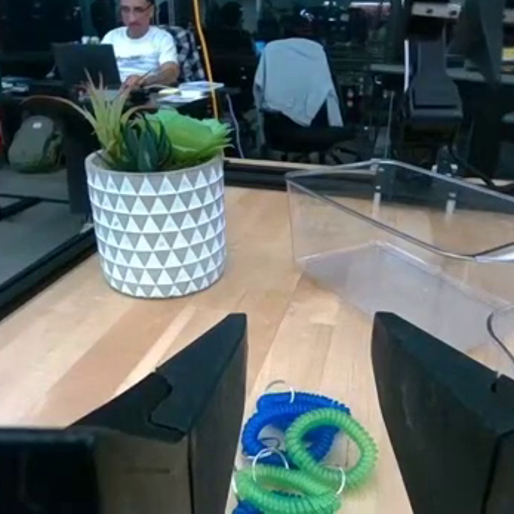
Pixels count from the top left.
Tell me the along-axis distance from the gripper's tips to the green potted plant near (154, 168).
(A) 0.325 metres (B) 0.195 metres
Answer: A
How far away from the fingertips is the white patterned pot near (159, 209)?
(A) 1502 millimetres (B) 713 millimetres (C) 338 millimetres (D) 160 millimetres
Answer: C
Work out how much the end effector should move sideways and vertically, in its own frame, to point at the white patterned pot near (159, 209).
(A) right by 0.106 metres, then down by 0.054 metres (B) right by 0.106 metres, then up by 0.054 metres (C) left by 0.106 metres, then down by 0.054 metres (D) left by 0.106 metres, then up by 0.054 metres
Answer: C
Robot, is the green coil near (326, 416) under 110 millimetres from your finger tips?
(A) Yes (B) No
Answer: B
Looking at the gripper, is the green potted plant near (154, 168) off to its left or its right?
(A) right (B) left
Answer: B
